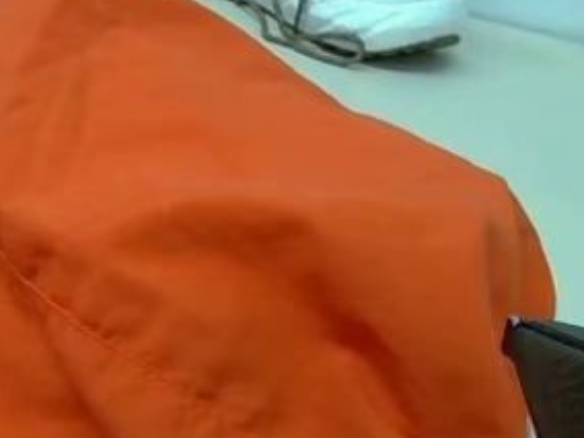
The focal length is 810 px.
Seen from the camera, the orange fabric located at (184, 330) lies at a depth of 6.2 inches.
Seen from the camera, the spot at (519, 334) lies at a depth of 4.3 inches.
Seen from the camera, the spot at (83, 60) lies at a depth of 9.5 inches.
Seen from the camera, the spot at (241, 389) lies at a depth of 6.1 inches.
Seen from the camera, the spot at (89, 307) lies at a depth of 6.5 inches.
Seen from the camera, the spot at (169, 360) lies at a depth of 6.2 inches.
